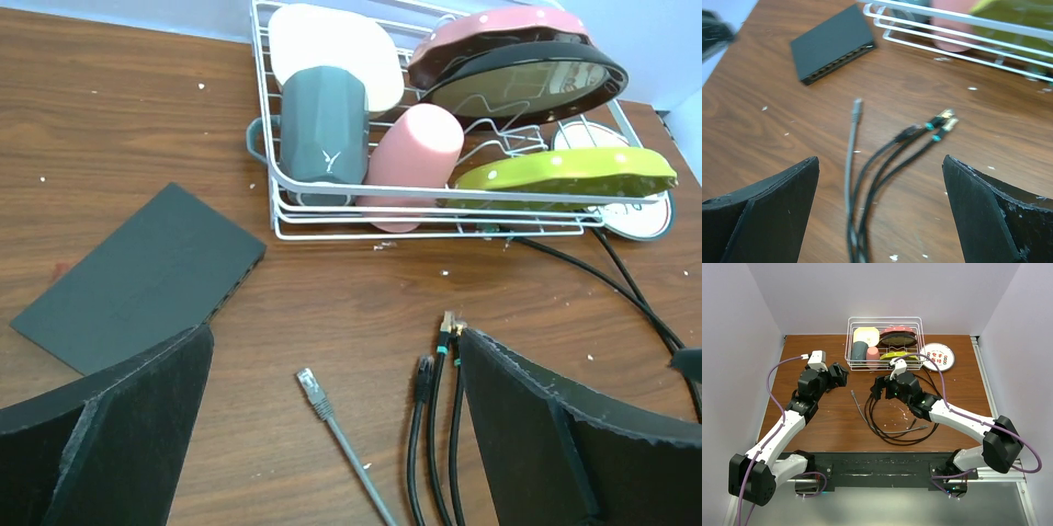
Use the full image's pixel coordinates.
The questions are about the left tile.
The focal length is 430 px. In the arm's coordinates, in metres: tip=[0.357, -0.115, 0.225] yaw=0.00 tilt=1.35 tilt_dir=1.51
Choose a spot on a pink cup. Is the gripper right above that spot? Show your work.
Pink cup: pixel (414, 165)
Where the gripper would land: (265, 426)
Offset right in the image ≈ 0.089 m
Offset up in the image ≈ 0.192 m
Image right, in the arm's axes = (cos(yaw), sin(yaw)) = (cos(0.00), sin(0.00)) = (1.000, 0.000)
Image up, in the arm's axes = (-sin(yaw), cos(yaw)) = (0.000, 1.000)
Move = offset right × image right + offset up × image up = 0.089 × (1.000, 0.000) + 0.192 × (0.000, 1.000) = (0.089, 0.192) m
Target = tip + move = (0.357, -0.115) + (0.089, 0.192) = (0.446, 0.077) m
Distance to move = √(0.089² + 0.192²) = 0.212 m
Lined up (within 0.02 m)? 0.212 ≥ 0.02, so no
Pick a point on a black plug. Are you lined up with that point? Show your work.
Black plug: pixel (425, 378)
Where the gripper would land: (265, 426)
Offset right in the image ≈ 0.131 m
Offset up in the image ≈ 0.043 m
Image right, in the arm's axes = (cos(yaw), sin(yaw)) = (cos(0.00), sin(0.00)) = (1.000, 0.000)
Image up, in the arm's axes = (-sin(yaw), cos(yaw)) = (0.000, 1.000)
Move = offset right × image right + offset up × image up = 0.131 × (1.000, 0.000) + 0.043 × (0.000, 1.000) = (0.131, 0.043) m
Target = tip + move = (0.357, -0.115) + (0.131, 0.043) = (0.488, -0.072) m
Distance to move = √(0.131² + 0.043²) = 0.138 m
Lined up (within 0.02 m)? 0.138 ≥ 0.02, so no
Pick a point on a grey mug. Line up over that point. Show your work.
Grey mug: pixel (326, 132)
Where the gripper would land: (265, 426)
Offset right in the image ≈ 0.017 m
Offset up in the image ≈ 0.216 m
Image right, in the arm's axes = (cos(yaw), sin(yaw)) = (cos(0.00), sin(0.00)) = (1.000, 0.000)
Image up, in the arm's axes = (-sin(yaw), cos(yaw)) = (0.000, 1.000)
Move = offset right × image right + offset up × image up = 0.017 × (1.000, 0.000) + 0.216 × (0.000, 1.000) = (0.017, 0.216) m
Target = tip + move = (0.357, -0.115) + (0.017, 0.216) = (0.374, 0.101) m
Distance to move = √(0.017² + 0.216²) = 0.217 m
Already lined up (within 0.02 m)? 0.217 ≥ 0.02, so no
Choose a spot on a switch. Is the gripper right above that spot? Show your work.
Switch: pixel (144, 279)
Where the gripper would land: (265, 426)
Offset right in the image ≈ -0.104 m
Offset up in the image ≈ 0.097 m
Image right, in the arm's axes = (cos(yaw), sin(yaw)) = (cos(0.00), sin(0.00)) = (1.000, 0.000)
Image up, in the arm's axes = (-sin(yaw), cos(yaw)) = (0.000, 1.000)
Move = offset right × image right + offset up × image up = -0.104 × (1.000, 0.000) + 0.097 × (0.000, 1.000) = (-0.104, 0.097) m
Target = tip + move = (0.357, -0.115) + (-0.104, 0.097) = (0.253, -0.018) m
Distance to move = √((-0.104)² + 0.097²) = 0.142 m
Lined up (within 0.02 m)? 0.142 ≥ 0.02, so no
